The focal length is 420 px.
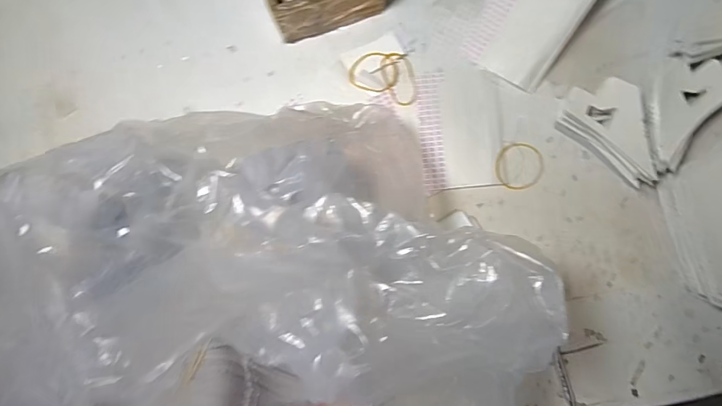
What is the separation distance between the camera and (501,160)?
0.382 meters

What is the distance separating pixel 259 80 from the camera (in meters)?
0.411

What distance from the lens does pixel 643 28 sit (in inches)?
14.95

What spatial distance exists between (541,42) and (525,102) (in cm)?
5.2

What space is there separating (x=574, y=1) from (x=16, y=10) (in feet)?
1.737

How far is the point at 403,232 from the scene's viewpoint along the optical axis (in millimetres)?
220

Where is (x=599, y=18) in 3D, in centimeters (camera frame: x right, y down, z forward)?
(22.5, -17.4, 39.7)

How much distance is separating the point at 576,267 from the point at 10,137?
540 mm

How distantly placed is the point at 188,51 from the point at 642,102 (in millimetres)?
414

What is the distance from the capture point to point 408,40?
1.312 ft

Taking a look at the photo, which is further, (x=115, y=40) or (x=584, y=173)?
(x=115, y=40)

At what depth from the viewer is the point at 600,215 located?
372mm

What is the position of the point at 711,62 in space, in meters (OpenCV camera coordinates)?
(0.285, -0.114, 0.341)

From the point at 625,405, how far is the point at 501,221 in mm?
184

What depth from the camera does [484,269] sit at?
0.198m

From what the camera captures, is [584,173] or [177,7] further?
[177,7]

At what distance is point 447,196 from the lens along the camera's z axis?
1.258ft

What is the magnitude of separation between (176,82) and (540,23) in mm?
342

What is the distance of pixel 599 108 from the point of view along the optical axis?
0.350 m

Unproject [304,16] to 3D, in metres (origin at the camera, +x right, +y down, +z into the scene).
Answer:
(-0.049, -0.164, 0.369)
